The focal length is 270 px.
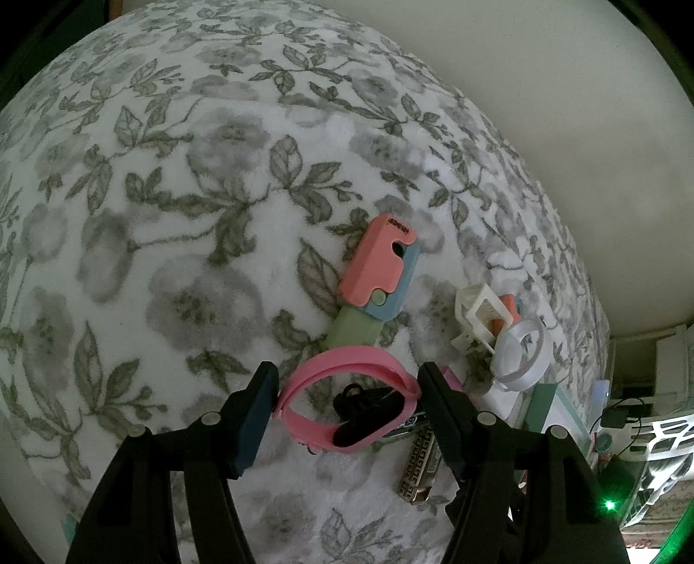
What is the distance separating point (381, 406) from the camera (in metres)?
0.115

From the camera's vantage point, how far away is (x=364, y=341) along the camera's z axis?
0.537 feet

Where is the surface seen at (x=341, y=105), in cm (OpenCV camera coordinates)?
(-0.4, -18.5, 20.8)

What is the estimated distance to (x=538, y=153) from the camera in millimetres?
342

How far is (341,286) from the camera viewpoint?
6.41 inches

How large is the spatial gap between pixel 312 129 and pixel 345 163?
0.137 ft

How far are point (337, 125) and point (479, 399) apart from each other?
0.841 ft

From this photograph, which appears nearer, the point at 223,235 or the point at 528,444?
the point at 528,444

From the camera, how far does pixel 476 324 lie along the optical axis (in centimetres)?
18.8

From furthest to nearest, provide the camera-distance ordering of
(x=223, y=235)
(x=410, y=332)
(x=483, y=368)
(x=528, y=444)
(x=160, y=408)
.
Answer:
(x=483, y=368) > (x=410, y=332) > (x=223, y=235) > (x=160, y=408) > (x=528, y=444)

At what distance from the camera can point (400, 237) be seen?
0.177 metres

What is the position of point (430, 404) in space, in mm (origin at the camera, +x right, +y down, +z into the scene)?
(32, 41, 93)

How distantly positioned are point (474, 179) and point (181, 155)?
0.956ft

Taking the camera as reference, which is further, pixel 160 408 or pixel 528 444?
pixel 160 408

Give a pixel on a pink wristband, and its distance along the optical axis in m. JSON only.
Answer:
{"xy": [347, 369], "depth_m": 0.101}

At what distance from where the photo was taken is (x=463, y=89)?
327 mm

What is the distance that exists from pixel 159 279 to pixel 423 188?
22.0 centimetres

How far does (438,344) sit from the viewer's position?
199 millimetres
